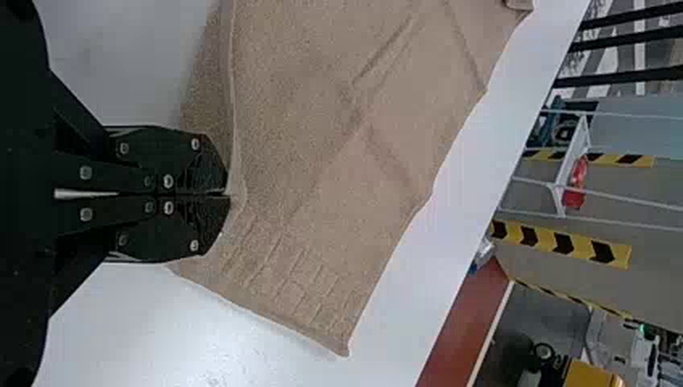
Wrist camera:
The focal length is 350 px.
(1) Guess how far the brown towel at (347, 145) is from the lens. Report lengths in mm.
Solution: roughly 346 mm
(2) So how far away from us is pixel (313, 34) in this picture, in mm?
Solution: roughly 311 mm
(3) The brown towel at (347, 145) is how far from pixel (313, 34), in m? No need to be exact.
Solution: roughly 0.11 m
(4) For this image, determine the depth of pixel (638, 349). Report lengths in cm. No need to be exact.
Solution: roughly 621 cm
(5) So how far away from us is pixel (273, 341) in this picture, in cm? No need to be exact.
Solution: roughly 32 cm
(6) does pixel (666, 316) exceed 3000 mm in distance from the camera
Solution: no
